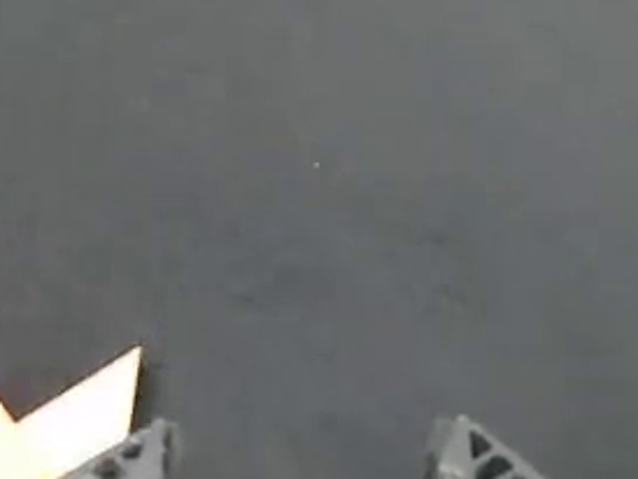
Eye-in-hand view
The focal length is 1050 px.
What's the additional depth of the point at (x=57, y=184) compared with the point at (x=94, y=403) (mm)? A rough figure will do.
About 36 millimeters
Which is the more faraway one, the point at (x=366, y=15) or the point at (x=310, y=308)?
The point at (x=366, y=15)
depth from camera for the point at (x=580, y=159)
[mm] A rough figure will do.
About 303 millimeters
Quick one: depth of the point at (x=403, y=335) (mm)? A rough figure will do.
About 262 millimeters
